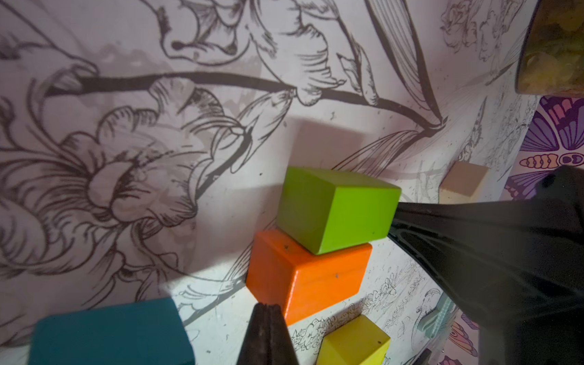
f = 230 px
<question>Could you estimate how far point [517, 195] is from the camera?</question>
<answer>Close to 590 millimetres.</answer>
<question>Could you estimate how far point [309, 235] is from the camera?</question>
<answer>Close to 102 millimetres.</answer>
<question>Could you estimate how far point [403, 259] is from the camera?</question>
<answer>Close to 269 millimetres.</answer>
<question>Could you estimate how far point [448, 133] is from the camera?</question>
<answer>Close to 245 millimetres.</answer>
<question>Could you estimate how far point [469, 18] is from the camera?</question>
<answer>Close to 200 millimetres.</answer>
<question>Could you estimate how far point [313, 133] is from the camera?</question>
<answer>Close to 120 millimetres.</answer>
